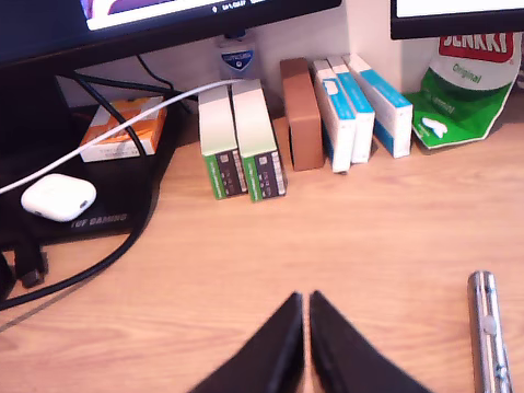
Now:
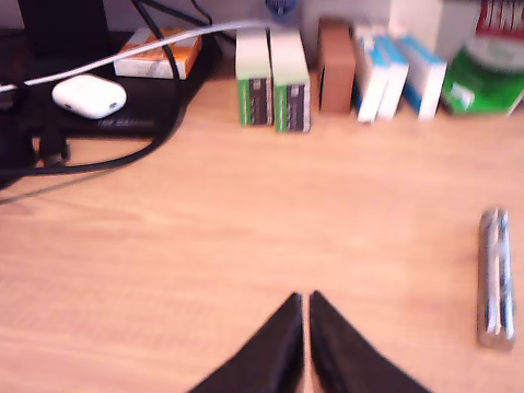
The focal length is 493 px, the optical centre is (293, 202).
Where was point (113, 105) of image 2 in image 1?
[83, 204]
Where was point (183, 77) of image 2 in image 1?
[151, 152]
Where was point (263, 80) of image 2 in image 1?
[229, 152]
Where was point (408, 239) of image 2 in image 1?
[398, 316]
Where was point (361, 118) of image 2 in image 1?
[336, 169]
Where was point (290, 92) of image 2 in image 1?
[258, 161]
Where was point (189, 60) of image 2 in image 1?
[155, 133]
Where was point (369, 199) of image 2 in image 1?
[353, 272]
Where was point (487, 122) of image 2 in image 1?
[463, 152]
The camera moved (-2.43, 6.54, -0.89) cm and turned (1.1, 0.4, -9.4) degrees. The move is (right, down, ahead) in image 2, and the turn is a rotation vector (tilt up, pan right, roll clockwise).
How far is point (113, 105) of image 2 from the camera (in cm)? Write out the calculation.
Same point in image 1: (83, 204)
Lens distortion: small
Corrected for the turn = (83, 204) rotated by (-1.1, -0.4, 9.4) degrees = (81, 179)
Parallax in y = 179 - 105 = 74 px
Pixels from centre = 179 - 202 = -23 px
Depth = (focal length * move down - pixels from centre * move ahead) / parallax = (493 * 6.54 - (-23) * (-0.89)) / 74 = (3224.22 - 20.47) / 74 = 3203.75 / 74 = 43.3 cm
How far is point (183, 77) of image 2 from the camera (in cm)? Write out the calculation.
Same point in image 1: (151, 152)
Lens distortion: small
Corrected for the turn = (151, 152) rotated by (-1.1, -0.4, 9.4) degrees = (157, 139)
Parallax in y = 139 - 77 = 62 px
Pixels from centre = 139 - 202 = -63 px
Depth = (focal length * move down - pixels from centre * move ahead) / parallax = (493 * 6.54 - (-63) * (-0.89)) / 62 = (3224.22 - 56.07) / 62 = 3168.15 / 62 = 51.1 cm
